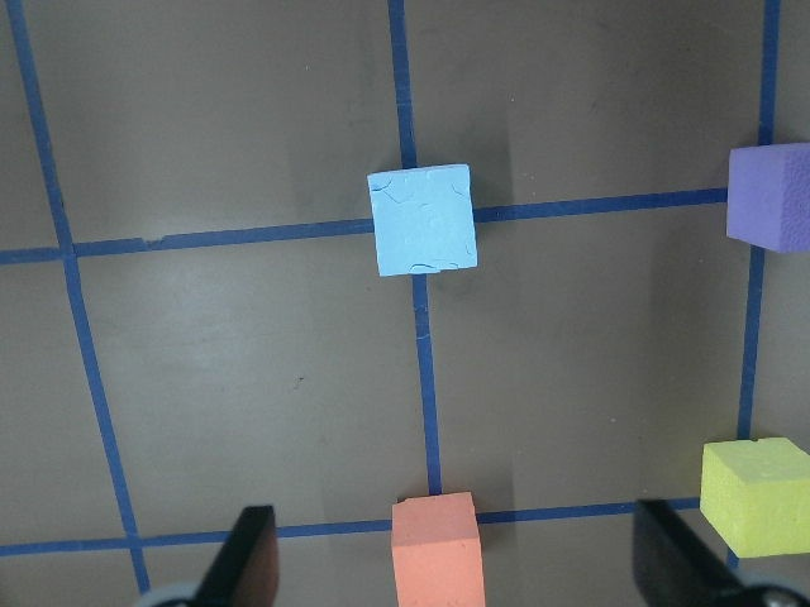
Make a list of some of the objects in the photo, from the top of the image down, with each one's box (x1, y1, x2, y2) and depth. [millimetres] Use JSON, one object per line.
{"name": "purple block", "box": [726, 143, 810, 253], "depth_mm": 352}
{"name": "blue block", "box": [368, 164, 477, 276], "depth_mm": 347}
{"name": "yellow block", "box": [700, 438, 810, 558], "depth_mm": 393}
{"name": "orange block", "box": [391, 492, 485, 607], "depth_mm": 404}

